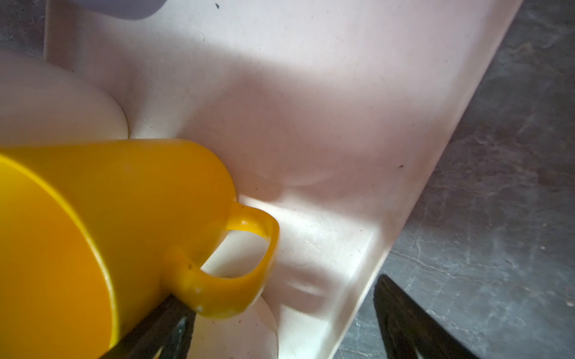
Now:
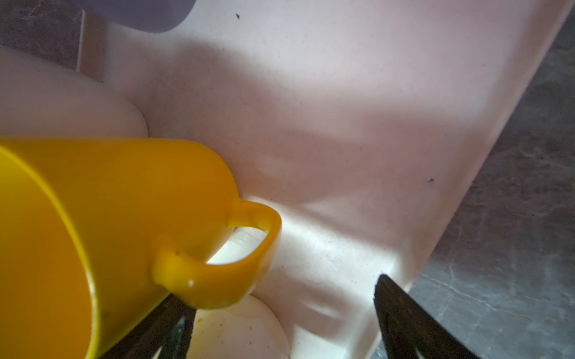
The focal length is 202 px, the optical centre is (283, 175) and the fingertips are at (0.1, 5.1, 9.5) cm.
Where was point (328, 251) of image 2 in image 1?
[311, 234]
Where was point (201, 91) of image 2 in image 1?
[182, 82]
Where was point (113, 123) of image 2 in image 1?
[90, 115]
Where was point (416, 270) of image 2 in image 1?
[388, 247]
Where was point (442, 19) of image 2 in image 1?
[411, 16]
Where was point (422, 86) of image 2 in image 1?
[393, 80]
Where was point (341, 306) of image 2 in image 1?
[323, 284]
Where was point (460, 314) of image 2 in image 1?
[426, 283]
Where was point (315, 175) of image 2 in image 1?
[297, 163]
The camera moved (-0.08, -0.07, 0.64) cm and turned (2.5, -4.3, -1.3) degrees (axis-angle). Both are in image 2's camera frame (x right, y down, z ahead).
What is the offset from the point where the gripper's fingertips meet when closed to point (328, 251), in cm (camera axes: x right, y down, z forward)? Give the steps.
Match in image 1: (311, 234)
Lens distortion: small
Corrected for the turn = (311, 234) rotated by (-2.5, 4.3, 1.3) degrees = (326, 245)
Parallax in y = 245 − 251 = -6 px, too small to triangulate
Estimated depth ≈ 13.8 cm
Right of the camera ≈ 3.1 cm
Down from the camera ≈ 4.8 cm
From the fingertips = (right, down, depth) − fingertips = (3.1, 4.8, 13.8) − (0.1, 5.1, 9.5) = (3.0, -0.3, 4.3) cm
Would closing now pinch that exact spot? no
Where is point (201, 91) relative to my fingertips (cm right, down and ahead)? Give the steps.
Match in image 1: (182, 82)
Lens distortion: small
Corrected for the turn = (182, 82) rotated by (-2.5, 4.3, 1.3) degrees = (204, 93)
Parallax in x = 204 − 201 = 3 px, too small to triangulate
Estimated depth ≈ 14.4 cm
Right of the camera ≈ -5.9 cm
Down from the camera ≈ -5.6 cm
From the fingertips = (right, down, depth) − fingertips = (-5.9, -5.6, 14.4) − (0.1, 5.1, 9.5) = (-6.0, -10.7, 4.9) cm
Would closing now pinch that exact spot? no
